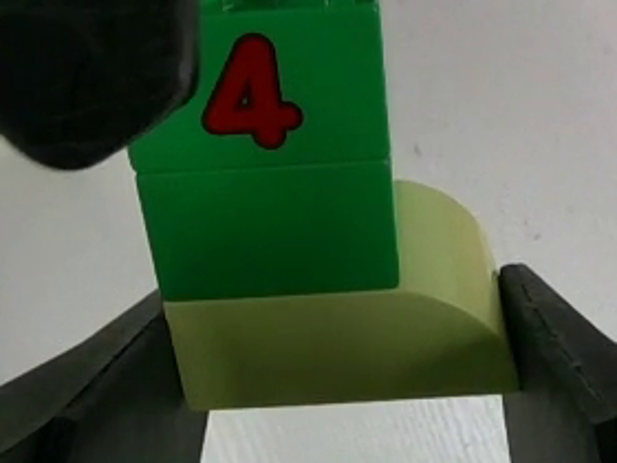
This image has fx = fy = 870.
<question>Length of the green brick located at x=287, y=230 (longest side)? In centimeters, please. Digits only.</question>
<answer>3.1</answer>
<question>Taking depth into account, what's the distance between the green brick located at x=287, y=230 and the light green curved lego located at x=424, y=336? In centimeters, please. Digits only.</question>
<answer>2.5</answer>
